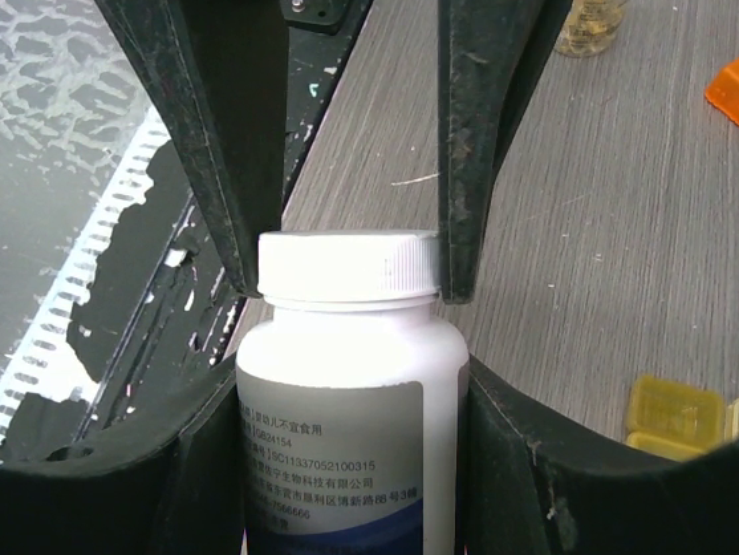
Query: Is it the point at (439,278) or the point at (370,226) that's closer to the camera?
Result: the point at (439,278)
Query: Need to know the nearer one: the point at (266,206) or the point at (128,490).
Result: the point at (128,490)
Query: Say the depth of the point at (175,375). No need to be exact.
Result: 12 inches
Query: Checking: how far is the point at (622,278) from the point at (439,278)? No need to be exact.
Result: 9 inches
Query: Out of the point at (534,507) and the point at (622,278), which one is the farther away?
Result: the point at (622,278)
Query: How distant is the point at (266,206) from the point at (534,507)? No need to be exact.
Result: 3 inches
